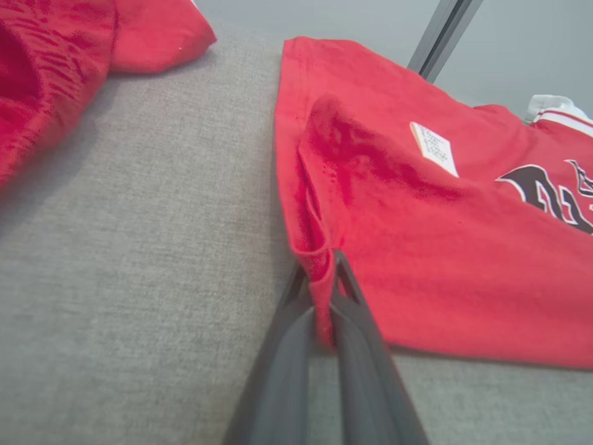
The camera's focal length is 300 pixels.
> Nearer to camera: the spot at pixel (485, 196), or the spot at pixel (77, 362)?
The spot at pixel (77, 362)
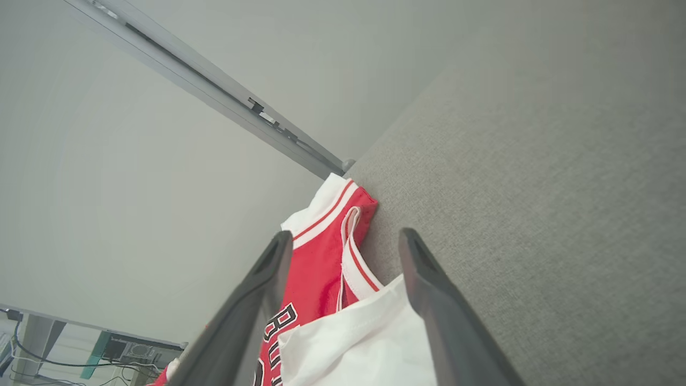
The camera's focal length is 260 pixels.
> Nearer to camera: the spot at pixel (536, 333), or the spot at pixel (328, 295)?
The spot at pixel (536, 333)
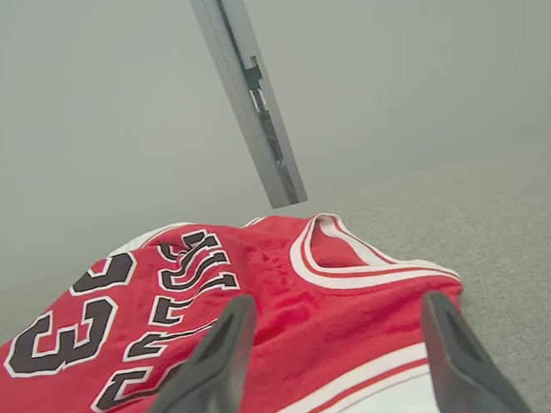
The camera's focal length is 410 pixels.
> Nearer to camera: the spot at pixel (294, 232), or the spot at pixel (160, 33)?
The spot at pixel (294, 232)
